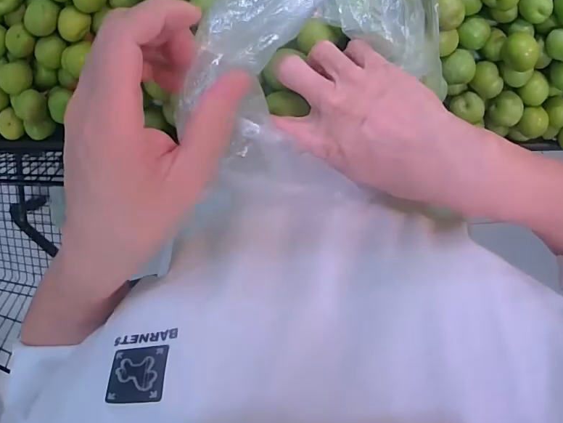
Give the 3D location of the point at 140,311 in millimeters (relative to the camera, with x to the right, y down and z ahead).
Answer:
(-82, 60, 250)

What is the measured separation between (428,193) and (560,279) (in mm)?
157

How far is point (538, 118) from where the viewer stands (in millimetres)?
430

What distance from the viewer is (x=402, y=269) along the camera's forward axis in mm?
246

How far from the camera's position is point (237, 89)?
0.211 metres

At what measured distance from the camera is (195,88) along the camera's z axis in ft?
0.658

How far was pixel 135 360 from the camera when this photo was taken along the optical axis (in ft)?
0.723

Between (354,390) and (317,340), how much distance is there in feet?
0.105

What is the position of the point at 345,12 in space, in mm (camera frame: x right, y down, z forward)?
(45, -136, 284)

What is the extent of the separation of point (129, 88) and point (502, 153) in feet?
0.726

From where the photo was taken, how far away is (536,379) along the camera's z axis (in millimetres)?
181

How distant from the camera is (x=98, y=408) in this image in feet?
0.665

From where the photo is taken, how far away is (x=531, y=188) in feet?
0.853

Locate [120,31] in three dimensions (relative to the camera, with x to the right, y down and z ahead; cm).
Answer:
(-6.7, -7.2, 16.4)

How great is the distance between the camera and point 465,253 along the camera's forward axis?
25.6 centimetres
